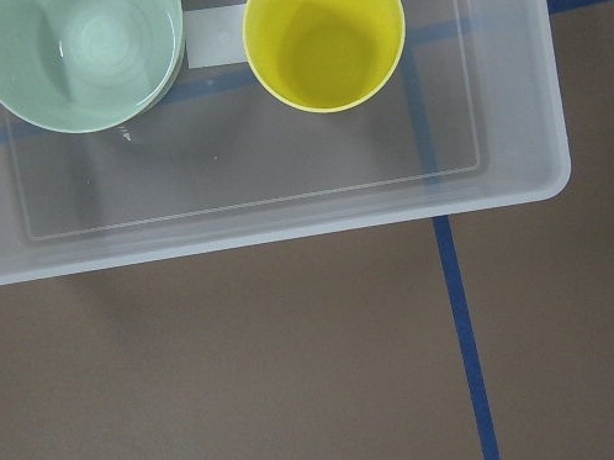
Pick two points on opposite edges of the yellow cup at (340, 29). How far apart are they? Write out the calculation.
Real size ≈ 7.9 cm
Edge pixels: (243, 29), (405, 29)
Apparent size = 405 − 243 = 162 px
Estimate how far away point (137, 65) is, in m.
0.354
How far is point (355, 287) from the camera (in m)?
0.359
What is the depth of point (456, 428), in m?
0.363
